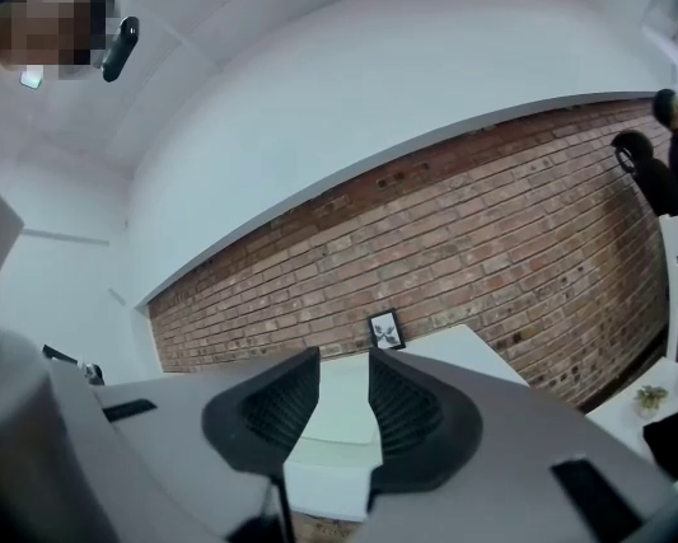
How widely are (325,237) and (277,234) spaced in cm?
25.1

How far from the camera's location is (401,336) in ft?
2.132

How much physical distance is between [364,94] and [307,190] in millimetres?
483

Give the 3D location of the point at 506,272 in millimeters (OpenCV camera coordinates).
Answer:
(610, 15, 567)

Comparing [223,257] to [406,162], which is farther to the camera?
[223,257]

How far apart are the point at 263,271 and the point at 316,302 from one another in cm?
31.7

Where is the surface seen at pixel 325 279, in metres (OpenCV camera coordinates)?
(-0.059, 0.032, 0.805)

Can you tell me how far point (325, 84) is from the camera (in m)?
0.670

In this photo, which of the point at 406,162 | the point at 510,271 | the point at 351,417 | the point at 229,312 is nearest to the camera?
the point at 351,417

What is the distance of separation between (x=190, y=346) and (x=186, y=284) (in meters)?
0.448

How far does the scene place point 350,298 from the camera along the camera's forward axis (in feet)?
2.517

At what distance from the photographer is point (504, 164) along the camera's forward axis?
0.554 meters

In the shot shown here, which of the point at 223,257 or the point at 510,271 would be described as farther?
the point at 223,257

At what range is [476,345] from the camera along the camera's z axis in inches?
17.00

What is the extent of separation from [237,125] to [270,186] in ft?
1.834

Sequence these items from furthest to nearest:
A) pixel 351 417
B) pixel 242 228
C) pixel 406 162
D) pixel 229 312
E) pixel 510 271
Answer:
1. pixel 229 312
2. pixel 242 228
3. pixel 406 162
4. pixel 510 271
5. pixel 351 417

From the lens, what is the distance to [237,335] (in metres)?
0.976

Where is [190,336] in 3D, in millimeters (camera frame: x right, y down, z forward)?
(-1051, 475, 1148)

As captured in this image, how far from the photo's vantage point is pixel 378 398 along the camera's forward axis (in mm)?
97

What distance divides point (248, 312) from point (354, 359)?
0.592 m

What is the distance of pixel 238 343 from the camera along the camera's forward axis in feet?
3.188

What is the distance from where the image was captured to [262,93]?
79.8cm

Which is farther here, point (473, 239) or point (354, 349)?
point (354, 349)
